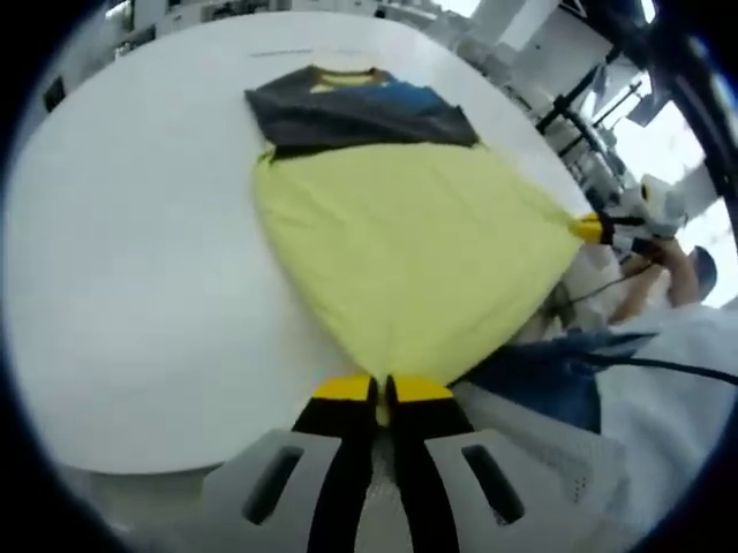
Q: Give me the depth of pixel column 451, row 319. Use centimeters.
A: ~15.8 centimeters
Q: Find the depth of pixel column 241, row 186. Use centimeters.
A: ~19.0 centimeters
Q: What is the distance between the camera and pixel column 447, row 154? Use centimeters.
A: ~26.8 centimeters
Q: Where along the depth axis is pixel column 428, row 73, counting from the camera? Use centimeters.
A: ~43.5 centimeters
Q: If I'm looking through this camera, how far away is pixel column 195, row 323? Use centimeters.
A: ~14.0 centimeters
